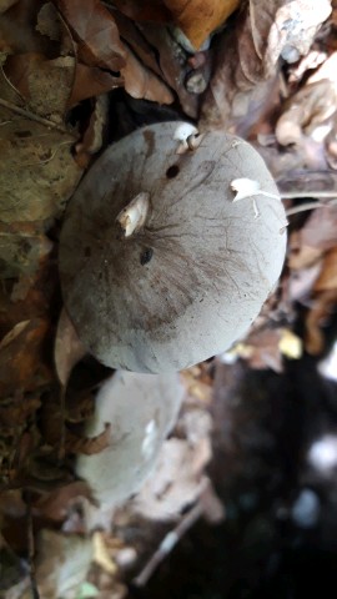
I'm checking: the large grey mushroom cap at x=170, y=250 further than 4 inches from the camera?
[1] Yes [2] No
1
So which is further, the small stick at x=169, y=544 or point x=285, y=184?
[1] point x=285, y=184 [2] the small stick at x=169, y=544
2
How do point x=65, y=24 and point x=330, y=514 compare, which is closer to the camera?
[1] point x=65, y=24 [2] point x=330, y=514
1
